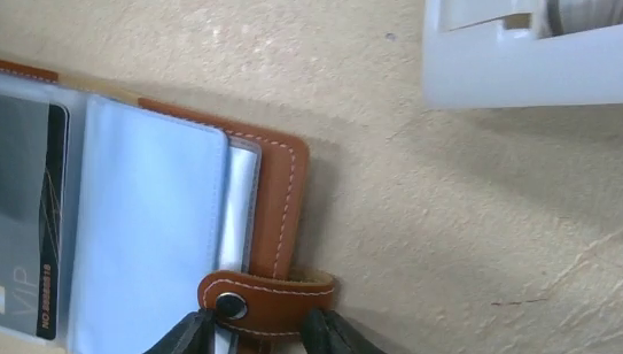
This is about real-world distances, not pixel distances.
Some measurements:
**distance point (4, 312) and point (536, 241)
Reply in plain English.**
The straight-line distance between point (4, 312) and point (536, 241) is 7 inches.

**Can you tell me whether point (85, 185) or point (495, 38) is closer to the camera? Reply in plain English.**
Of point (495, 38) and point (85, 185), the one nearer the lens is point (495, 38).

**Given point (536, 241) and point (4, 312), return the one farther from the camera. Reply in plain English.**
Between point (536, 241) and point (4, 312), the greater distance from the camera belongs to point (4, 312).

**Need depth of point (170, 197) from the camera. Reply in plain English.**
From the lens, point (170, 197) is about 6 inches away.

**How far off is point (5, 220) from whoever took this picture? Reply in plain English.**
Point (5, 220) is at a depth of 7 inches.

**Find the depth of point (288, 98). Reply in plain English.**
Along the camera's viewing axis, point (288, 98) is 6 inches out.

